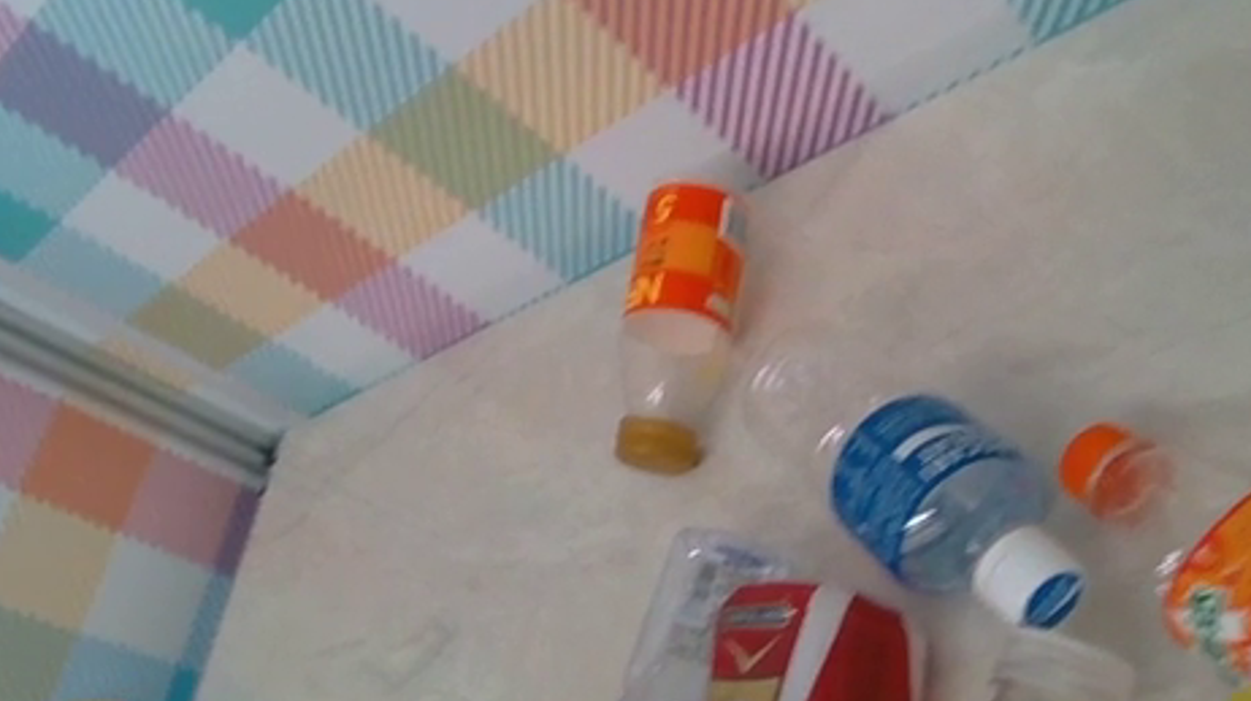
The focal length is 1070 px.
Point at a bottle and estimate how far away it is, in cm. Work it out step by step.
Location: (924, 483)
Edge pixels: (871, 550), (969, 413)
Span in the image = √((969 − 871)² + (550 − 413)²) = 168 px
True span ≈ 6.1 cm
Distance = focal length × true span / span in the image = 1070 × 6.1 / 168 = 38.9 cm
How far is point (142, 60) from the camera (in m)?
0.621
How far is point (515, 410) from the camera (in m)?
0.697
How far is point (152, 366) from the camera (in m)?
0.918
